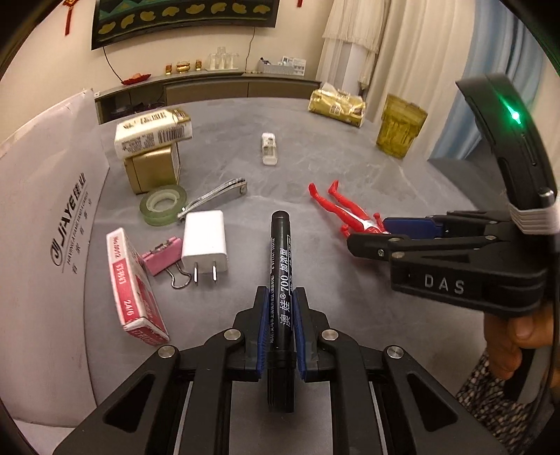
Depth ordering question: pixel (115, 292) in front of pixel (333, 283) relative to the camera?
(A) Yes
(B) No
A
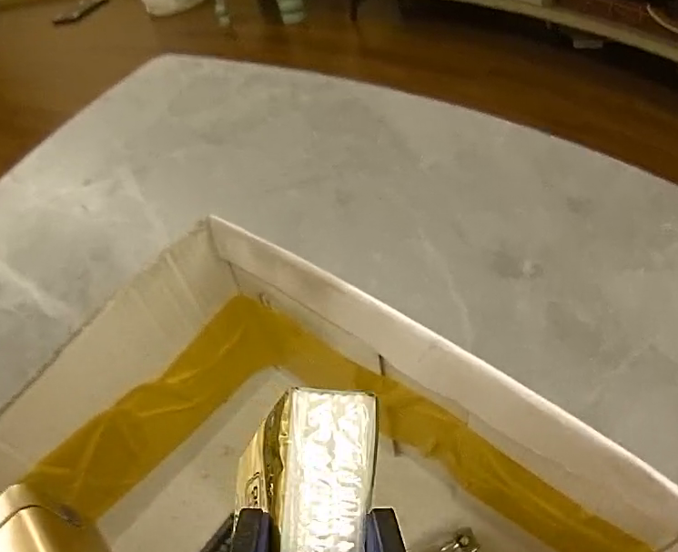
Depth ordering question: pixel (571, 291) in front of pixel (230, 195) relative to the camera?
(A) No
(B) Yes
B
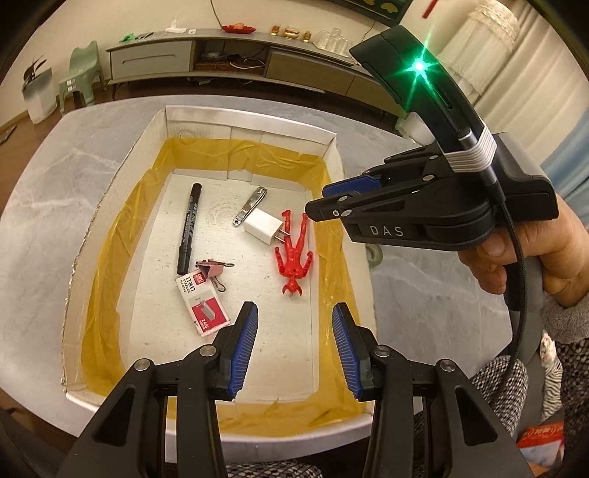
Depth ordering question: pixel (162, 228) in front of pixel (180, 313) relative to the camera?
(A) Yes
(B) No
B
